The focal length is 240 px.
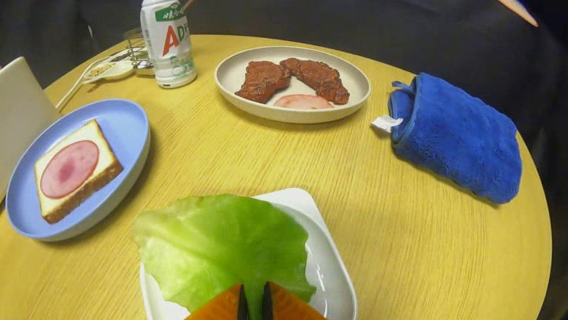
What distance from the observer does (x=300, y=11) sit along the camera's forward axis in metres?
0.483

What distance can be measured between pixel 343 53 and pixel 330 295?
0.593 m

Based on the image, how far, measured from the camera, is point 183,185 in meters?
0.243

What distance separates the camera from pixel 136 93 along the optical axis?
0.370m

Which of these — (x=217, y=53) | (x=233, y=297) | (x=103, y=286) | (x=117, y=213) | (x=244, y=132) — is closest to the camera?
(x=233, y=297)

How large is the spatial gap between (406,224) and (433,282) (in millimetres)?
86

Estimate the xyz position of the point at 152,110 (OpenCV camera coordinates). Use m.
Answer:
(-0.209, -0.099, 0.333)

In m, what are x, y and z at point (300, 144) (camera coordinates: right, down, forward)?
(0.021, -0.023, 0.300)

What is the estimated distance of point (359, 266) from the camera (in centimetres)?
19.8

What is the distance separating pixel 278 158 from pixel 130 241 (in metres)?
0.198

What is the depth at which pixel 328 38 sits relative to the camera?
52.5cm

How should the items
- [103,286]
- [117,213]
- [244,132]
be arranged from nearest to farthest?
[103,286] < [117,213] < [244,132]

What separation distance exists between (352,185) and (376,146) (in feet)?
0.293

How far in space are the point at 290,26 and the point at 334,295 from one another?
0.640 meters

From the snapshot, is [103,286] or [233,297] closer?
[233,297]

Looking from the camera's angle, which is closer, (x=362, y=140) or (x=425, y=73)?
(x=362, y=140)

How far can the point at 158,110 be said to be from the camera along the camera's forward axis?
1.092 feet

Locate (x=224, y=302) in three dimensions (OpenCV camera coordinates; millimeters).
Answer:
(-30, 87, 102)

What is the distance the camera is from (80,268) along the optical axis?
15.4 cm

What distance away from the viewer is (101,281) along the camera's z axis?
0.498ft

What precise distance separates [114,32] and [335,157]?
0.901 metres

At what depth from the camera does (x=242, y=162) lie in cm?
27.3
